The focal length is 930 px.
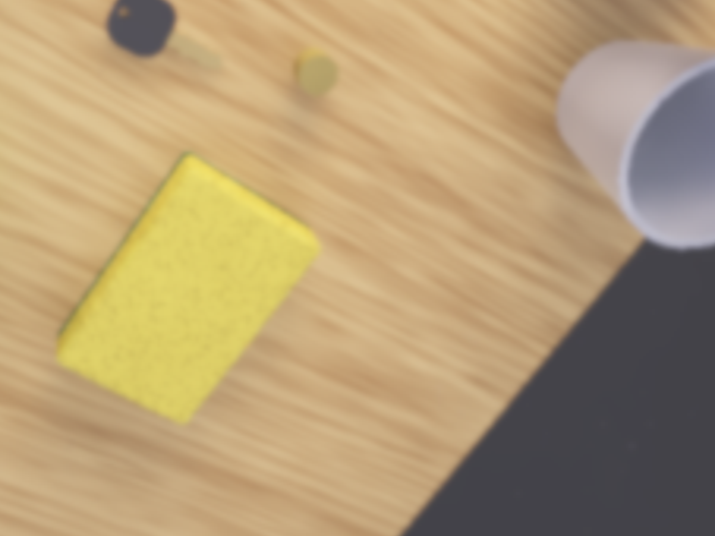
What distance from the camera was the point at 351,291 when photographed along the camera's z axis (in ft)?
1.529

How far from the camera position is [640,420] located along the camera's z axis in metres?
1.463

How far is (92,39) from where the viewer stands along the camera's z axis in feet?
1.240

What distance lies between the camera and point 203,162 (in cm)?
40.9

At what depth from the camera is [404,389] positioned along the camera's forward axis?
1.647ft

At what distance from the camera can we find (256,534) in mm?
519

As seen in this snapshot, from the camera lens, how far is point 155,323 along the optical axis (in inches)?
16.35

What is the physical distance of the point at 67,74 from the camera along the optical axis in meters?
0.381
